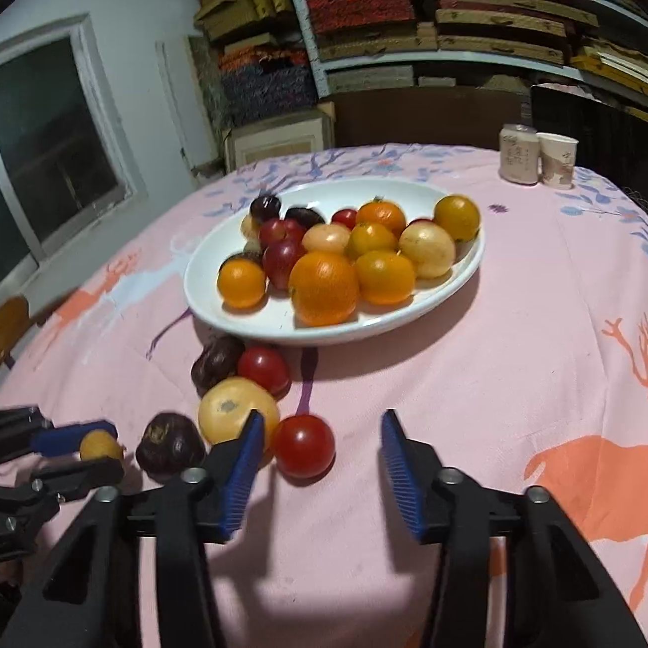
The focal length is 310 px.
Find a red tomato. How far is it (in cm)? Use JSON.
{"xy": [303, 444], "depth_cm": 12.9}
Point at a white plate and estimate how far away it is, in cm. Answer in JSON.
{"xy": [221, 246], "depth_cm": 29.2}
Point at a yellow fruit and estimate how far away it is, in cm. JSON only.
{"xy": [456, 215], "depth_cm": 19.3}
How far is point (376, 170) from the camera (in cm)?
44.9
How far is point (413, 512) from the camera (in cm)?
7.1
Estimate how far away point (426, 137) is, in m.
1.04
